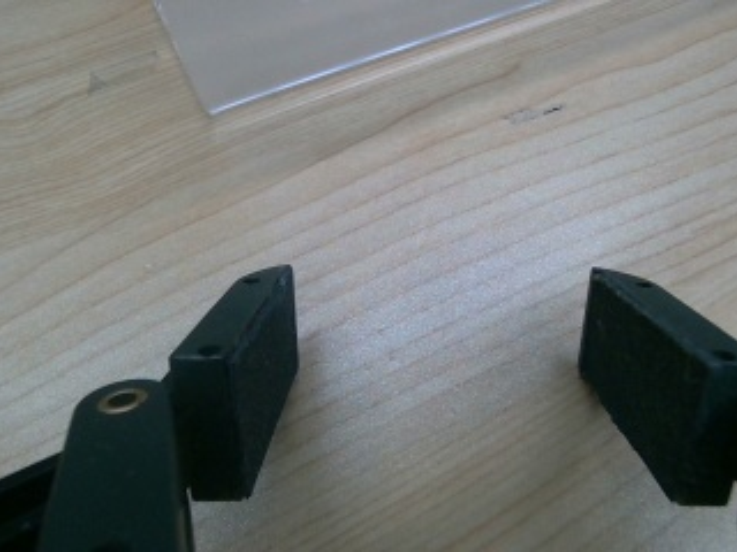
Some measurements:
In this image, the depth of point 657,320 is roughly 3.3 in.
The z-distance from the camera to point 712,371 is 2.8 in.
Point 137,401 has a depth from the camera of 2.8 in.
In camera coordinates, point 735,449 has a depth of 2.9 in.
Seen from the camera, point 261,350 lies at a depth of 3.5 in.
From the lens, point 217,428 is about 3.0 in away.
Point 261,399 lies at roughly 3.5 in from the camera.
